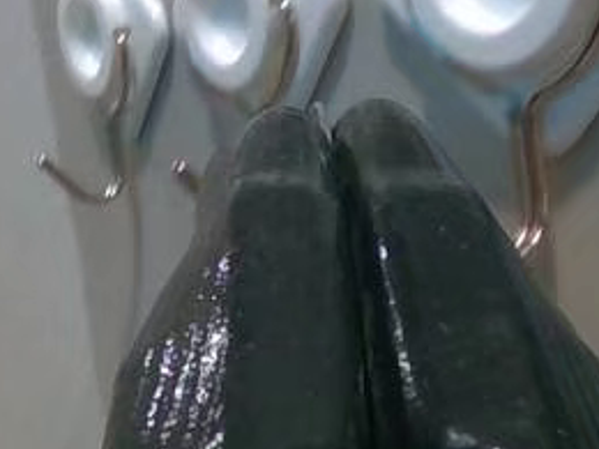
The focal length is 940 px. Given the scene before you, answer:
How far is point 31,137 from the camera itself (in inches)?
10.32

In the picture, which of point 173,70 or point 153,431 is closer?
point 153,431

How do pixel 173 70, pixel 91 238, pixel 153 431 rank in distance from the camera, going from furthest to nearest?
1. pixel 91 238
2. pixel 173 70
3. pixel 153 431

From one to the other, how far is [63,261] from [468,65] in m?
0.173

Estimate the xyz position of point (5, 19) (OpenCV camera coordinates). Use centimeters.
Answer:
(-8.5, -5.9, 26.2)

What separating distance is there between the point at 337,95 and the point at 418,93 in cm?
2.0

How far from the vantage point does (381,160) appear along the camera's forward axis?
0.261 feet

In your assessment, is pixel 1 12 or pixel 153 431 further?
pixel 1 12

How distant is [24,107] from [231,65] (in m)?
0.122

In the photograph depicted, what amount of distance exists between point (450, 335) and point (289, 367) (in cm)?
1.1

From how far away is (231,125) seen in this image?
0.175 metres

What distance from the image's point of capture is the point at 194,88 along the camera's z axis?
183 millimetres

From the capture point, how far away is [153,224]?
213mm

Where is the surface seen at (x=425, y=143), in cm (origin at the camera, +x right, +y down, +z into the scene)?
(1.1, -0.7, 8.4)

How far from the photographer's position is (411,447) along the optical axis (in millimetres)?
61

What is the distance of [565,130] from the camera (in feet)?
0.377

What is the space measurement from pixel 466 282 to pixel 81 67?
6.40 inches

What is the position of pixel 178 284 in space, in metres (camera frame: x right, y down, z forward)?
(-0.009, 0.004, 0.071)

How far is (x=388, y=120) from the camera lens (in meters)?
0.088

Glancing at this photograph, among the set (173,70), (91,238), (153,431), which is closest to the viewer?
(153,431)

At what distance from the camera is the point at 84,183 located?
237 mm

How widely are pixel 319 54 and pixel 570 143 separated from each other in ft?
0.161
